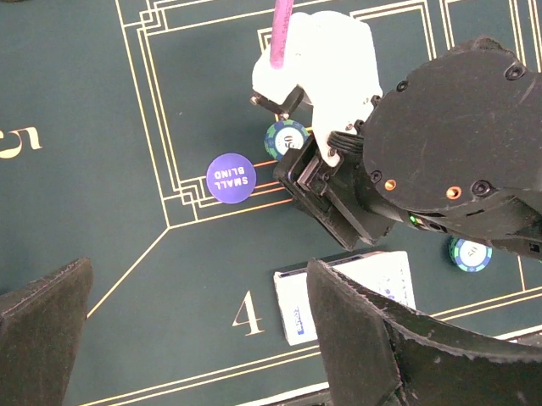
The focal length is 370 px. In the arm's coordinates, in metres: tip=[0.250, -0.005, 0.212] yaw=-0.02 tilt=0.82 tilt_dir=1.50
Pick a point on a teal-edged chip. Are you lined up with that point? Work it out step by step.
Teal-edged chip: pixel (286, 135)
Where the gripper would land if lowered straight down: (197, 225)
Gap right in the picture ≈ 0.083 m
Gap up in the picture ≈ 0.086 m
Picture right, in the arm's axes = (cos(yaw), sin(yaw)) = (cos(-0.02), sin(-0.02)) = (1.000, -0.020)
Picture up, in the arm's axes = (-sin(yaw), cos(yaw)) = (0.020, 1.000)
Move = gap right × picture right + gap up × picture up = 0.083 × (1.000, -0.020) + 0.086 × (0.020, 1.000) = (0.085, 0.084) m
Target = tip + move = (0.250, -0.005) + (0.085, 0.084) = (0.335, 0.079) m
Distance to move = √(0.085² + 0.084²) = 0.120 m
Lined up (within 0.02 m)? 0.120 ≥ 0.02, so no
